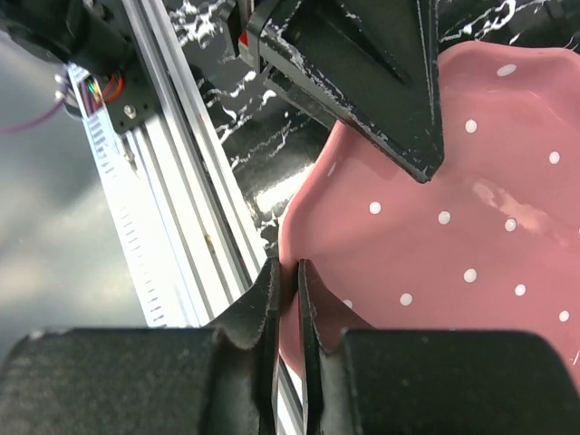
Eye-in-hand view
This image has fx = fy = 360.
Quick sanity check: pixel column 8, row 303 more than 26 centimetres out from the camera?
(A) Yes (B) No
(A)

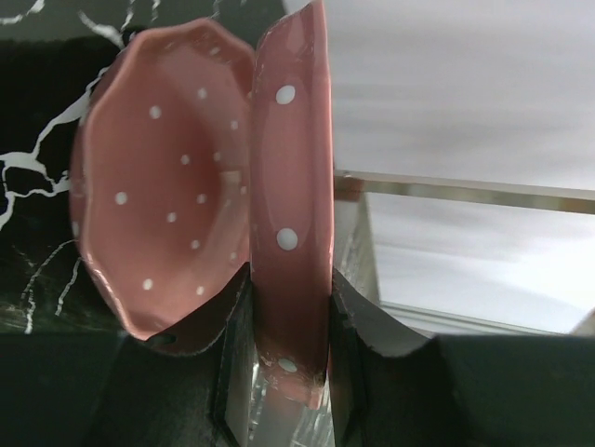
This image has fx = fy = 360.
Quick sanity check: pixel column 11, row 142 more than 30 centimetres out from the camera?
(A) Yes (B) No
(B)

